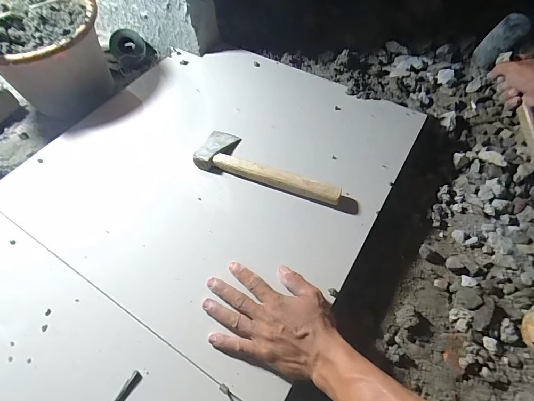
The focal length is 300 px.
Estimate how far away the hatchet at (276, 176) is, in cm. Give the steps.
Opposite edges: (196, 150), (341, 190)
Physical size ≈ 27.5 cm
Size in the image = √((341 − 196)² + (190 − 150)²) = 150 px
Depth = focal length × physical size ÷ size in the image = 300 × 27.5 ÷ 150 = 55.0 cm
